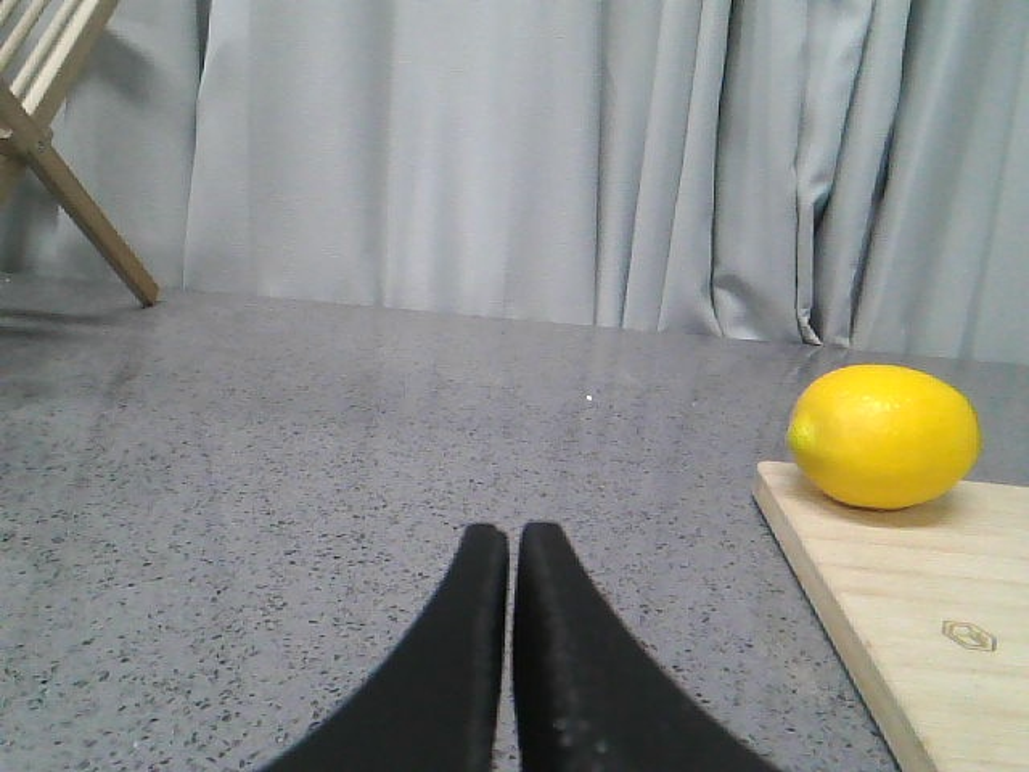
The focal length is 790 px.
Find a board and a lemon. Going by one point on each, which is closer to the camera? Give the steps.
Board: at (917, 591), depth ~ 30.0 cm
Lemon: at (885, 435), depth ~ 33.4 cm
Compare the depths: 30.0 < 33.4
Closer: board
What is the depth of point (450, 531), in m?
0.350
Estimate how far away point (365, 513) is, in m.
0.359
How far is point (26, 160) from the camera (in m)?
0.496
